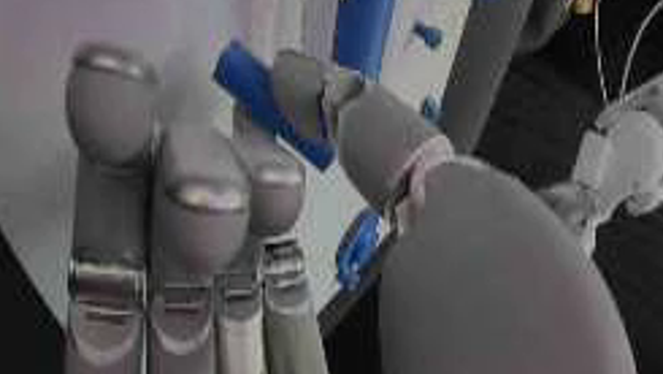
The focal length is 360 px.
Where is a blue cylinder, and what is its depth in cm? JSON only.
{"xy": [366, 4], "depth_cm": 15.6}
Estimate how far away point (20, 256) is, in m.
0.106
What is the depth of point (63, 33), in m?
0.090
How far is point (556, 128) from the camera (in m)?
1.892
